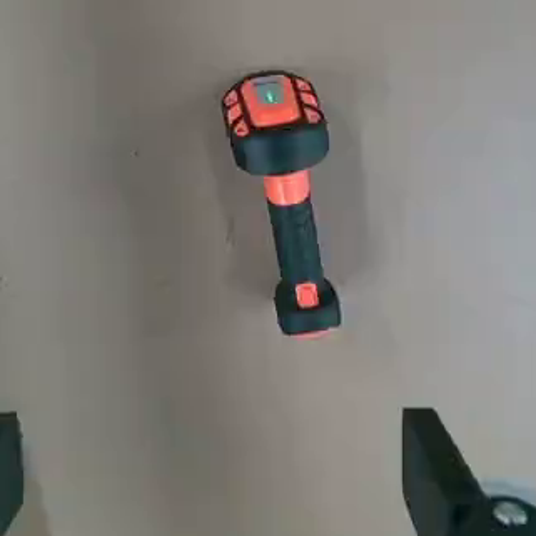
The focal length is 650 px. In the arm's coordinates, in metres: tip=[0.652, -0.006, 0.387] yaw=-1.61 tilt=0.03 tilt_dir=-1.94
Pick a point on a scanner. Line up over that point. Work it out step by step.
Scanner: at (283, 192)
Spot straight below the gripper: (230, 196)
Offset right in the picture ≈ 0.037 m
Offset up in the picture ≈ 0.011 m
Picture right, in the arm's axes = (cos(yaw), sin(yaw)) = (cos(-1.61), sin(-1.61)) = (-0.039, -0.999)
Picture up, in the arm's axes = (-sin(yaw), cos(yaw)) = (0.999, -0.039)
Move = offset right × picture right + offset up × picture up = 0.037 × (-0.039, -0.999) + 0.011 × (0.999, -0.039) = (0.010, -0.037) m
Target = tip + move = (0.652, -0.006) + (0.010, -0.037) = (0.662, -0.043) m
Distance to move = √(0.010² + (-0.037)²) = 0.038 m
Lined up already (within 0.02 m)? 0.038 ≥ 0.02, so no
